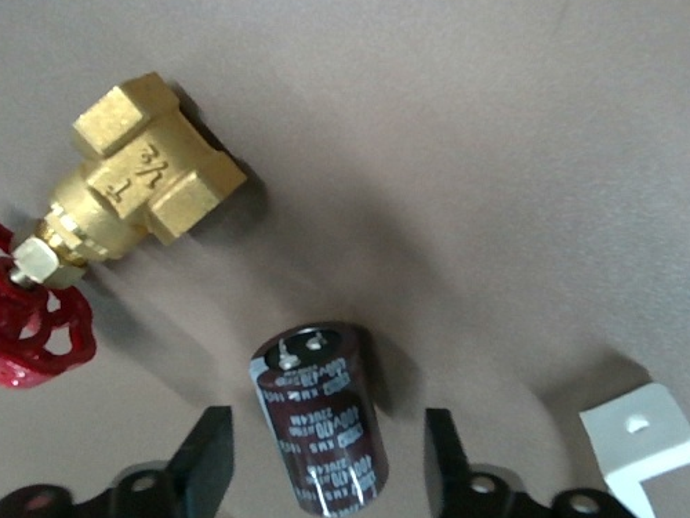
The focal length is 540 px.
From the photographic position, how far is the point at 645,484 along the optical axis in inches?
6.68

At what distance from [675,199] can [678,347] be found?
4.5 centimetres

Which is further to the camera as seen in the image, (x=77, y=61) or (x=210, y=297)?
(x=210, y=297)

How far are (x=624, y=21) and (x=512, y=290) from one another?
7.3cm

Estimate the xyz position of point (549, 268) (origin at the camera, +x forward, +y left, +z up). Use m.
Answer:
(0.146, -0.057, -0.003)

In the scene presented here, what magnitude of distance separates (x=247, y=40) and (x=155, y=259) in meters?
0.07

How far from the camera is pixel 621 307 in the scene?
14.8cm

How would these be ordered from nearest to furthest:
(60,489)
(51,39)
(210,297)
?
(60,489)
(51,39)
(210,297)

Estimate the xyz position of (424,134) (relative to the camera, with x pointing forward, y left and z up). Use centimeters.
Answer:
(13.5, -2.0, 3.2)

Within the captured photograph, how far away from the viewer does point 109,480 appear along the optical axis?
0.621 ft

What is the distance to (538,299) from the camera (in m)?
0.15

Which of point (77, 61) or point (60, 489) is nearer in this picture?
point (60, 489)

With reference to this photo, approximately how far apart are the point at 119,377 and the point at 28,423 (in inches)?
1.59

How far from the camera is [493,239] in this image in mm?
144

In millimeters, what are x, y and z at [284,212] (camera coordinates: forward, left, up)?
(147, 16, 13)

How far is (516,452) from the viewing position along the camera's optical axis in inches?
6.68

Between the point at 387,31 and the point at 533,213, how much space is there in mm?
60

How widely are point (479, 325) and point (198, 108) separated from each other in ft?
0.32

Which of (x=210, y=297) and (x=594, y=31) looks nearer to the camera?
(x=594, y=31)

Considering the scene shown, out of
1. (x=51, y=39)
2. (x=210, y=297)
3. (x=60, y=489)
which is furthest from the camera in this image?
(x=210, y=297)

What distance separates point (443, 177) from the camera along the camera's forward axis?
13.9 cm

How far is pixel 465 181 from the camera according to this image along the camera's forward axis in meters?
0.14

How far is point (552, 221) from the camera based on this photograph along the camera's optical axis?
141mm
